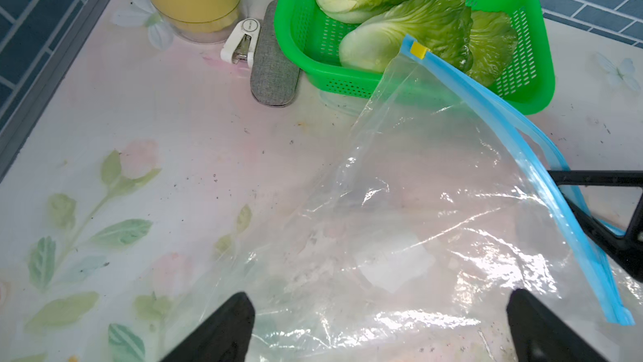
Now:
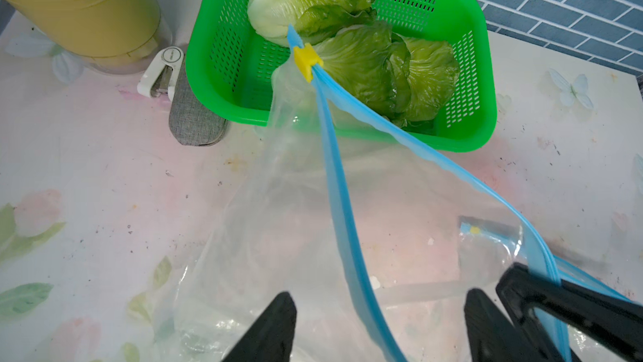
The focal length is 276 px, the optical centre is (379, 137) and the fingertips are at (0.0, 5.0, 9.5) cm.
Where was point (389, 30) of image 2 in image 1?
out of view
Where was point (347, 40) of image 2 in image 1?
[418, 3]
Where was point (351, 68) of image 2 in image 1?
[424, 27]
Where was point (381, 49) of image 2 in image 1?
[455, 6]
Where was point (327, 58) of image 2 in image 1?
[399, 20]
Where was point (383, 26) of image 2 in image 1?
out of view
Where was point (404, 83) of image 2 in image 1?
[467, 47]
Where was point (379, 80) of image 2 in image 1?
[453, 34]
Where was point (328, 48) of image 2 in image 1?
[398, 13]
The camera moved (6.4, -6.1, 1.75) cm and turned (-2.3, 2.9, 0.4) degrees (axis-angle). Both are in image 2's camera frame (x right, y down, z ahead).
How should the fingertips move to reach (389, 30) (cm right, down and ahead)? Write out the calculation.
Same point in image 1: out of view, so can't triangulate
Estimated depth ≈ 27.8 cm
Right of the camera ≈ 1.0 cm
Down from the camera ≈ -10.1 cm
From the fingertips = (right, down, depth) - fingertips = (1.0, -10.1, 27.8) - (0.0, 5.0, 9.5) = (1.0, -15.1, 18.3) cm
If I closed now, would that point be between the fingertips? no
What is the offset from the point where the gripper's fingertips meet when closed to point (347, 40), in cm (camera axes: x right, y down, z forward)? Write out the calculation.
Same point in image 1: (418, 3)
Lens distortion: small
Without the rotation = (418, 3) rotated by (2.3, -2.9, -0.4) degrees = (404, -10)
Shift in x = 404 - 347 = 57 px
Pixels from centre = 404 - 379 = 25 px
Depth = (focal length × move right - pixels from centre × move ahead) / shift = (276 × 6.4 - 25 × 1.75) / 57 = (1766.4 - 43.75) / 57 = 1722.65 / 57 = 30.2 cm
Right of the camera ≈ -3.6 cm
Down from the camera ≈ -9.9 cm
From the fingertips = (right, down, depth) - fingertips = (-3.6, -9.9, 30.2) - (0.0, 5.0, 9.5) = (-3.6, -14.9, 20.7) cm
If I closed now, would that point be between the fingertips? no
